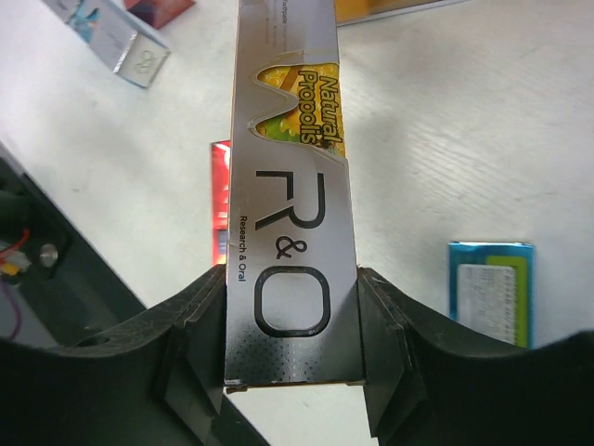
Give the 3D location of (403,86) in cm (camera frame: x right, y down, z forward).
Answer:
(8.3, -10.4, 28.0)

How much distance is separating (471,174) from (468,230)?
41 millimetres

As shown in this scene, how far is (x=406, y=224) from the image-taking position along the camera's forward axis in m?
0.279

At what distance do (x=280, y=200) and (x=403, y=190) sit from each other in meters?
0.171

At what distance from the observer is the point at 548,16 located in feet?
0.789

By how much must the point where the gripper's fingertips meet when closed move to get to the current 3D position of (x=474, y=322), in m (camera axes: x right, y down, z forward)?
(0.112, 0.043, 0.072)

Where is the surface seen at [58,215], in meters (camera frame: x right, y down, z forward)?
(-0.297, -0.008, 0.454)

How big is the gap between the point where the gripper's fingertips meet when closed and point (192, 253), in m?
0.238

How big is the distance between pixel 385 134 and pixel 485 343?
0.238 metres

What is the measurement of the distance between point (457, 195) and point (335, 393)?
18.6cm

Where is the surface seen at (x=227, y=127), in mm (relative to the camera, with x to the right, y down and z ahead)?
(-64, -90, 348)

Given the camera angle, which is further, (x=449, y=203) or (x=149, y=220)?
(x=149, y=220)

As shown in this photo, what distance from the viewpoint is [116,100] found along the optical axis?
41.2 cm

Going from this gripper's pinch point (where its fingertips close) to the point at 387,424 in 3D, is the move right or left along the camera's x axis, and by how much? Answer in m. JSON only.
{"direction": "right", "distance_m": 0.027}

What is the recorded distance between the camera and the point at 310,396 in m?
0.312

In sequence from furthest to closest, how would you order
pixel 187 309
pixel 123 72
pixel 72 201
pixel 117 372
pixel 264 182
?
pixel 72 201 > pixel 123 72 > pixel 264 182 > pixel 187 309 > pixel 117 372

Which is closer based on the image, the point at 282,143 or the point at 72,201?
the point at 282,143

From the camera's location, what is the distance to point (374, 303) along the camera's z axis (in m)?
0.107

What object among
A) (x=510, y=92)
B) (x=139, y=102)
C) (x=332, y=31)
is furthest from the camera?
(x=139, y=102)

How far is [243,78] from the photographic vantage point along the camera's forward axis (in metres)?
0.151

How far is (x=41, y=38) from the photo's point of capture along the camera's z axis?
1.541 ft

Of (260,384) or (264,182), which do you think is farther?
(264,182)

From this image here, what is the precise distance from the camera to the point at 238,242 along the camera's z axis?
5.01 inches

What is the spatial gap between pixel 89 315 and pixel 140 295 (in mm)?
90

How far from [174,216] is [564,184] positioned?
1.088 ft

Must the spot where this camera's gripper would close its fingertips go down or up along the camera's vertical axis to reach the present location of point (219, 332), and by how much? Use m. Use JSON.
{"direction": "down", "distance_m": 0.018}

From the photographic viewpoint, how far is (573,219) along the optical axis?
23.5cm
